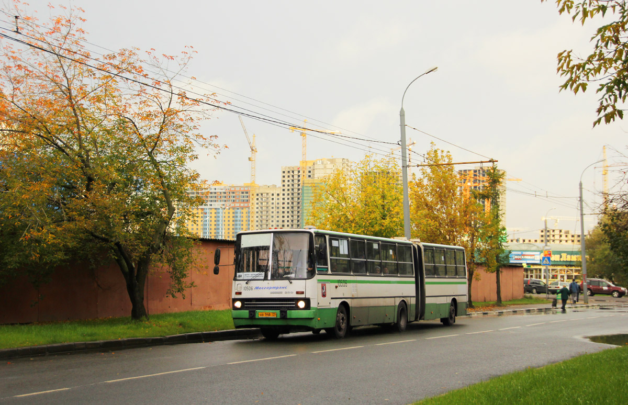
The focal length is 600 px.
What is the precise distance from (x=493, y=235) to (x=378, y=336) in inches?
784

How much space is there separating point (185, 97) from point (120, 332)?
23.6 feet

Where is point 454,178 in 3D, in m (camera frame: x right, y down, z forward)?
(8.45, -1.43, 35.78)

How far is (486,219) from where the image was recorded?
35.4 m

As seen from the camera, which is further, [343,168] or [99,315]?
[343,168]

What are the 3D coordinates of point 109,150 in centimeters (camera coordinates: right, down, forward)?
(-606, -152, 1759)

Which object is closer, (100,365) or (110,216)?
(100,365)

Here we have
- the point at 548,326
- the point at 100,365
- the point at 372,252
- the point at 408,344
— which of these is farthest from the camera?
the point at 548,326

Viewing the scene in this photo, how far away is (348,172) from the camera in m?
40.1

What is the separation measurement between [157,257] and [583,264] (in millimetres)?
41016

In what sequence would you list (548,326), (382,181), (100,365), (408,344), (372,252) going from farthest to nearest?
1. (382,181)
2. (548,326)
3. (372,252)
4. (408,344)
5. (100,365)

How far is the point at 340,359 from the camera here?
1198 cm

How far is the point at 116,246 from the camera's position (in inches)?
672

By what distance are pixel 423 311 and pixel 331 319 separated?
6.74 metres

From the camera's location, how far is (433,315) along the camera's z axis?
22625 millimetres

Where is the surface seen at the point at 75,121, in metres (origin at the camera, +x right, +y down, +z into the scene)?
(-6.51, -2.22, 16.25)

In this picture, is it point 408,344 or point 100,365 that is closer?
point 100,365

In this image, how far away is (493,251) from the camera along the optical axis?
3606 cm

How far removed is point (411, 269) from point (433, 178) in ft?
50.2

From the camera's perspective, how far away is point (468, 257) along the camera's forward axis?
36125mm

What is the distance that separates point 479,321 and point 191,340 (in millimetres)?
14739

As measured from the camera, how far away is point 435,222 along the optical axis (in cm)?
3544

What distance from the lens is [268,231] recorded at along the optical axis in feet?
52.9
